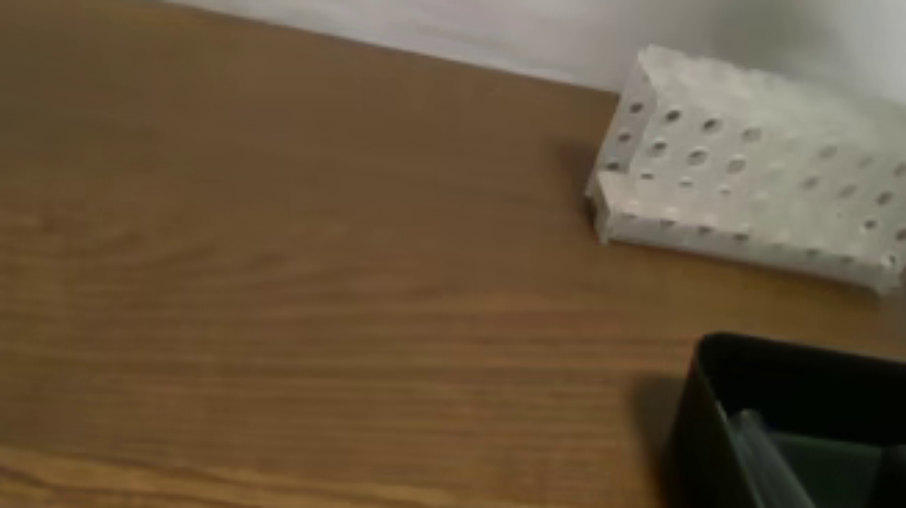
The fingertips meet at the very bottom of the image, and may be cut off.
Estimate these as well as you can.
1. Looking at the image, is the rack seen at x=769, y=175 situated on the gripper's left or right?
right
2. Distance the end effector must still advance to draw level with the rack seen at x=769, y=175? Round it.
~0.37 m
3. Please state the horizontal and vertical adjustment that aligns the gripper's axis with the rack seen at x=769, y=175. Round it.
right: 0.18 m, then down: 0.14 m
